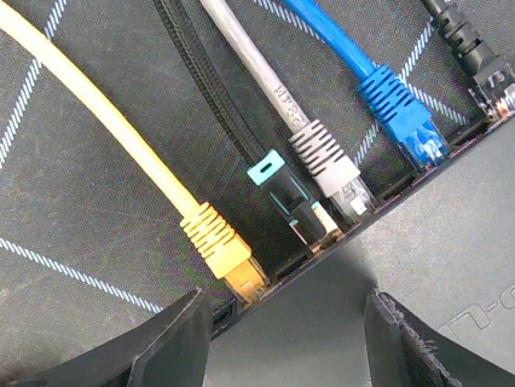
Which direction, left or right in the image, do you nudge the switch located at (486, 273) to move it nearer the yellow plug located at (218, 248)? left
Which is nearer the left edge of the frame, the switch located at (486, 273) or the yellow plug located at (218, 248)? the yellow plug
